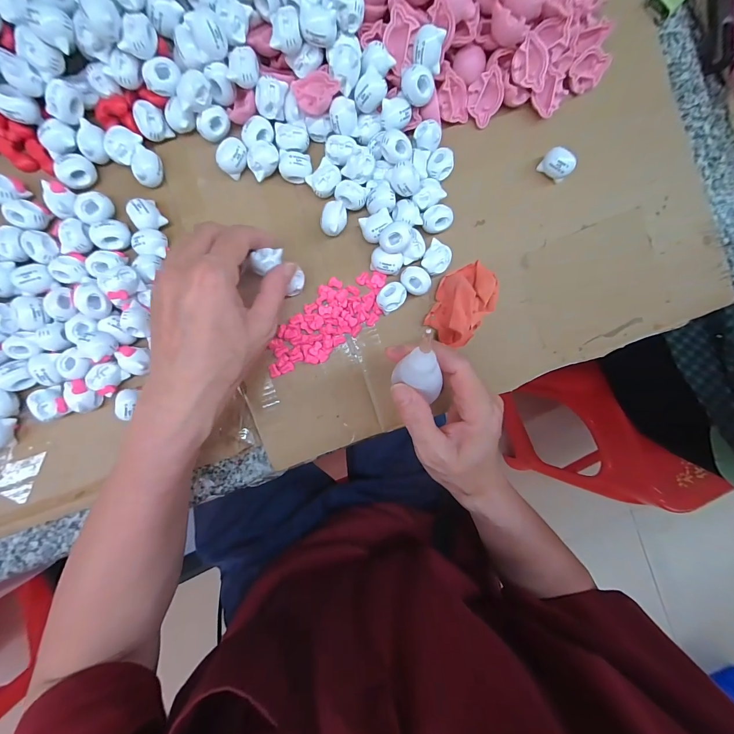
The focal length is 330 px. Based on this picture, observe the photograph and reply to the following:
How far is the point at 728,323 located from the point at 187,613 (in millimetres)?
1089

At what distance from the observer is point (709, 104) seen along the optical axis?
30.5 cm

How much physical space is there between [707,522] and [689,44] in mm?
1543

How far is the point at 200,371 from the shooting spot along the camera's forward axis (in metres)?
0.19

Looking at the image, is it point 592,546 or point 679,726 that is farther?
point 592,546

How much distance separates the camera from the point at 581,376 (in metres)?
0.62

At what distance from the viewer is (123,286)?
0.23 m

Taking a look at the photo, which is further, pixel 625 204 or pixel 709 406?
pixel 709 406

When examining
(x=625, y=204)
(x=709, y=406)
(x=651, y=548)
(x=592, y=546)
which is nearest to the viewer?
(x=625, y=204)

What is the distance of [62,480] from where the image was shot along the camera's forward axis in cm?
27.1

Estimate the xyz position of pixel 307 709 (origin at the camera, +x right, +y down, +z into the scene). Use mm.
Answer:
(-35, 204, 195)

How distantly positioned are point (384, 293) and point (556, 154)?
186 millimetres

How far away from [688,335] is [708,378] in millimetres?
61

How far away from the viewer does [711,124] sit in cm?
30.5

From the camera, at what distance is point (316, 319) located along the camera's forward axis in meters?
0.27

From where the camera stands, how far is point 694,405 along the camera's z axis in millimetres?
448

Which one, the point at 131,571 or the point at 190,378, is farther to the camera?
the point at 131,571

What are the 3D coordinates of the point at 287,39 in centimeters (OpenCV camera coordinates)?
(-5.5, -22.7, 22.7)

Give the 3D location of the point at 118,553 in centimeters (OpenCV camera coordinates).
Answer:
(-15.9, 11.9, 20.9)

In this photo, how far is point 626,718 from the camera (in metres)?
0.17

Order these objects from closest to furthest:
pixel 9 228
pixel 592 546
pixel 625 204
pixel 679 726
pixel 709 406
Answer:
pixel 679 726 < pixel 9 228 < pixel 625 204 < pixel 709 406 < pixel 592 546

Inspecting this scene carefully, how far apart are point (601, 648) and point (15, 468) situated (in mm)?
461

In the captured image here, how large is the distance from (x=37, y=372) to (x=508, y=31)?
432 millimetres
